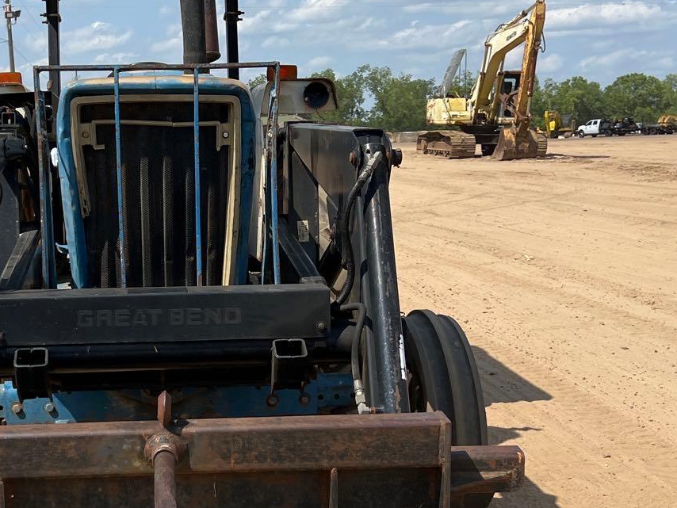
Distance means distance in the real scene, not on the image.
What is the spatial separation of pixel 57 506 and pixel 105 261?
159 centimetres

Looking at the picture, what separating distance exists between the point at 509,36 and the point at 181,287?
96.7ft

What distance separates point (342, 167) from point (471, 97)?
105 ft

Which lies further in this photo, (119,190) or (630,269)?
(630,269)

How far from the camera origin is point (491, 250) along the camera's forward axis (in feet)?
44.3

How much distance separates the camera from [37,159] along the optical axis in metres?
4.35

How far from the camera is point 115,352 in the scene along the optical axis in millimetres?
3516

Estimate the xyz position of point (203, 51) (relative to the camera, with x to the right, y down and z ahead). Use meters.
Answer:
(-0.55, -0.81, 4.09)

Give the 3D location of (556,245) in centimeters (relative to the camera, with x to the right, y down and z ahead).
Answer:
(275, -9, 1366)

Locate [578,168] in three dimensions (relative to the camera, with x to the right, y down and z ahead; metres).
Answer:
(6.45, -2.28, 29.31)

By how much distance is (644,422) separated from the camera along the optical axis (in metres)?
6.11

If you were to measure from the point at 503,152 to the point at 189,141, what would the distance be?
97.2 ft

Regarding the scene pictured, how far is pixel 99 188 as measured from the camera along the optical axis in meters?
4.08

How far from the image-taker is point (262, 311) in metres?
3.46

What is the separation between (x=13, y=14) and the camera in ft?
56.2

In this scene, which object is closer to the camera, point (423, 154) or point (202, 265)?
point (202, 265)

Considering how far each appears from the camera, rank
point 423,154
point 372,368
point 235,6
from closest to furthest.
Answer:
1. point 372,368
2. point 235,6
3. point 423,154

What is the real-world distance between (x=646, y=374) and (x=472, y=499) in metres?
4.60

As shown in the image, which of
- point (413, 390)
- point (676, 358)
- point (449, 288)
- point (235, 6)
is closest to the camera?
point (413, 390)

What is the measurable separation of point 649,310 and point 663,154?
3106 centimetres

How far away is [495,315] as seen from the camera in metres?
9.29

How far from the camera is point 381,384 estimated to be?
340 centimetres

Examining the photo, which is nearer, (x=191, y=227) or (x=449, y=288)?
(x=191, y=227)
